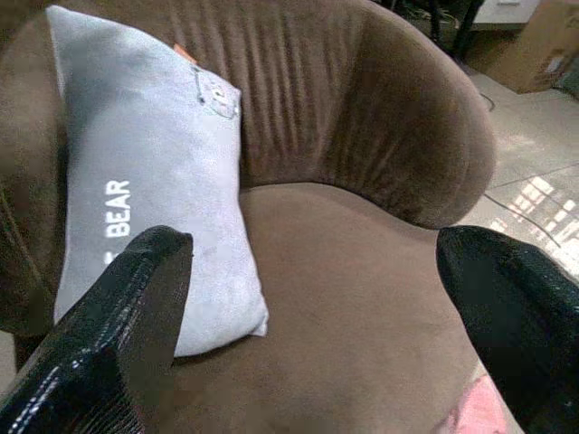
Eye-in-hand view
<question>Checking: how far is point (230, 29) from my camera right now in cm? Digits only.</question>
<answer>56.8</answer>
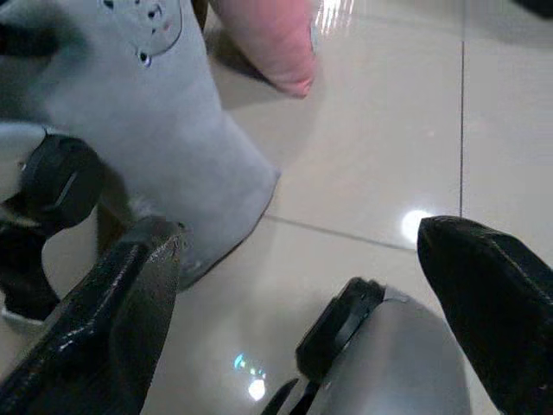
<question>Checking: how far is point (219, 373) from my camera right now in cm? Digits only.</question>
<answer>48.3</answer>
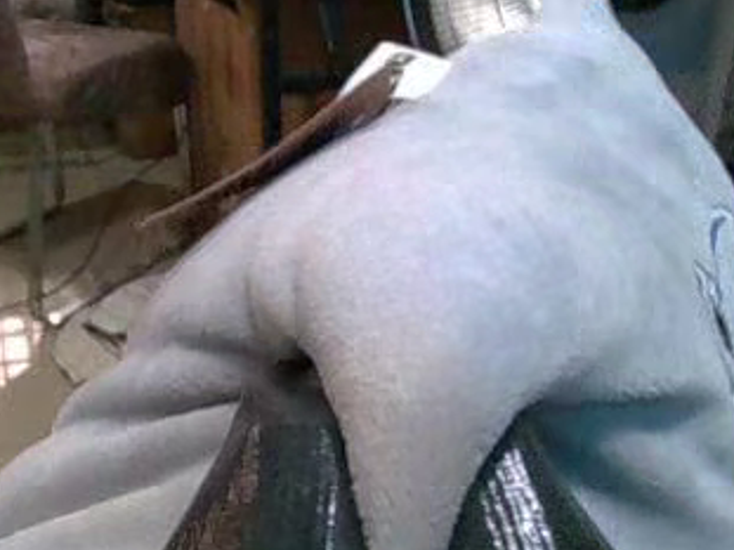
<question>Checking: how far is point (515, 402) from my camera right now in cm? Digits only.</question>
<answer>7.5</answer>
